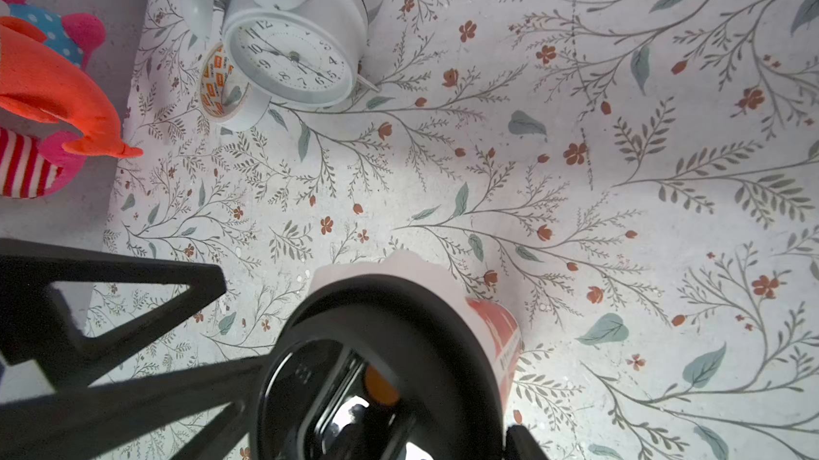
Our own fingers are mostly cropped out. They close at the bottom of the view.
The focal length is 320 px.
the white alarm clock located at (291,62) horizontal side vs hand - Left.
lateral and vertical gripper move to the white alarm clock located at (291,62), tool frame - 0.125 meters left / 0.105 meters up.
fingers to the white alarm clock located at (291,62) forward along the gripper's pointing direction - 0.251 meters.
